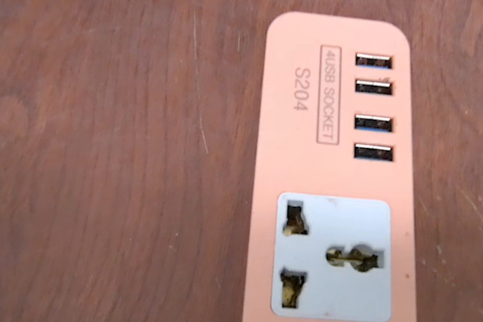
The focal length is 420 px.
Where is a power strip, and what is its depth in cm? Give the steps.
Location: (330, 286)
Endpoints: (247, 267), (414, 264)
Size in the image = sqrt((414 - 247)^2 + (267 - 264)^2) = 167 px
True size: about 6.1 cm
Distance from the camera = focal length * true size / size in the image = 420 * 6.1 / 167 = 15.3 cm
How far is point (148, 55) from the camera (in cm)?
18.0
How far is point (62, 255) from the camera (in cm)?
15.2
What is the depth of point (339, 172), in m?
0.163
